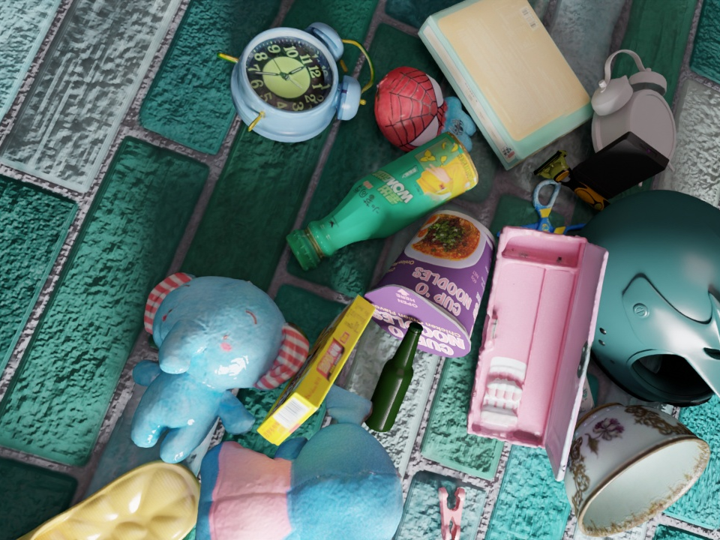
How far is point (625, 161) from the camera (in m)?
0.787
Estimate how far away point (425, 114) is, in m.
0.749
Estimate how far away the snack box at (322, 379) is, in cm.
65.7
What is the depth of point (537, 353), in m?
0.638
